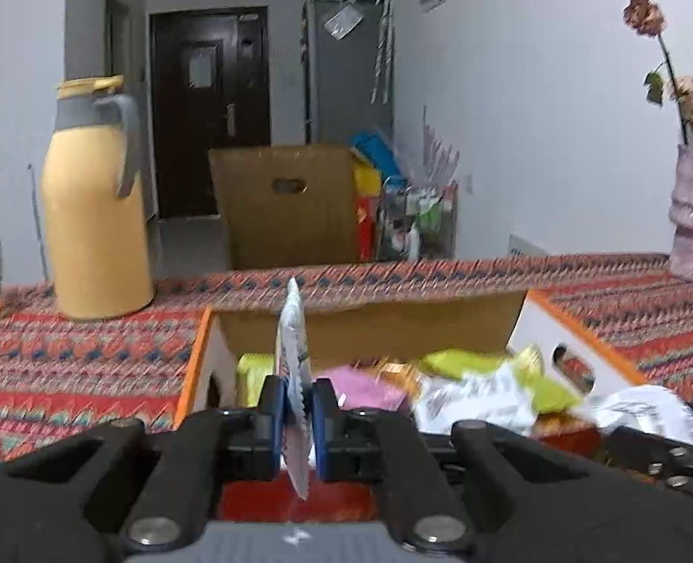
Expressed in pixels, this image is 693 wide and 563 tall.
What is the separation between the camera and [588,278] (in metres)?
0.74

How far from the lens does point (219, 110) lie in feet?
14.89

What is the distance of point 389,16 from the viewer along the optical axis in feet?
9.45

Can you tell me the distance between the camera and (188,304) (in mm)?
634

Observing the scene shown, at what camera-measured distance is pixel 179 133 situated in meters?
4.51

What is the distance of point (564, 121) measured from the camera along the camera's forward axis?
133.6 centimetres

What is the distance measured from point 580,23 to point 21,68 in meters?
2.74

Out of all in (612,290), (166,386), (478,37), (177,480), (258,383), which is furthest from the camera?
(478,37)

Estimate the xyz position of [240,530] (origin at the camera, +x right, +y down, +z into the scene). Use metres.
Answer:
(-0.014, 0.034, 0.059)

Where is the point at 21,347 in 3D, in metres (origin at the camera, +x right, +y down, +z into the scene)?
(-0.385, 0.082, 0.487)

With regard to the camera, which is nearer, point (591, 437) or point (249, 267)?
point (591, 437)

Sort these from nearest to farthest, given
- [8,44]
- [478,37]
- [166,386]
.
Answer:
[166,386]
[478,37]
[8,44]

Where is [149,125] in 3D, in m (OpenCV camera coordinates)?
(-1.934, -1.560, 4.404)

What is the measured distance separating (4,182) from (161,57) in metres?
2.54

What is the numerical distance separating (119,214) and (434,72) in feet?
7.08

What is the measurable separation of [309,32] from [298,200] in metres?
2.10

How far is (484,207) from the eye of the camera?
76.47 inches

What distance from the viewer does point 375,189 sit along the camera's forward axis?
104.58 inches

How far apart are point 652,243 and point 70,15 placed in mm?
2978

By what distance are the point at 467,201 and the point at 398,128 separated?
114.0 centimetres

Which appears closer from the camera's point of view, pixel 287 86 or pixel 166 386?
pixel 166 386

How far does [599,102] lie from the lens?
3.781 feet

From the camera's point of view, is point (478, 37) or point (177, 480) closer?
point (177, 480)
